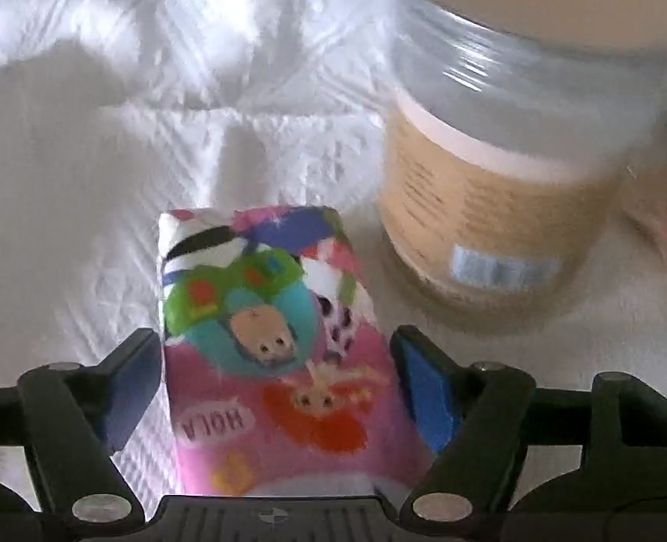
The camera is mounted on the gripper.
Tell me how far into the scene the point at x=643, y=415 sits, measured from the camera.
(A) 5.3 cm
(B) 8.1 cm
B
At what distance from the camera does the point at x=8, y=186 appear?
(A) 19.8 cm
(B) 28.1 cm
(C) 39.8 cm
A
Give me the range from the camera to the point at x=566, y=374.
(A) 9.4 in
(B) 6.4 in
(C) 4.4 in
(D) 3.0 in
B
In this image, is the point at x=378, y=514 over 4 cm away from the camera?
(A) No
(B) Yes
B
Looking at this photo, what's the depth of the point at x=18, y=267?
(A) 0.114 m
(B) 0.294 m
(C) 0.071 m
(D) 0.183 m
D
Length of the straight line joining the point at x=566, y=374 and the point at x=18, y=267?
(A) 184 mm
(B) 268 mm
A
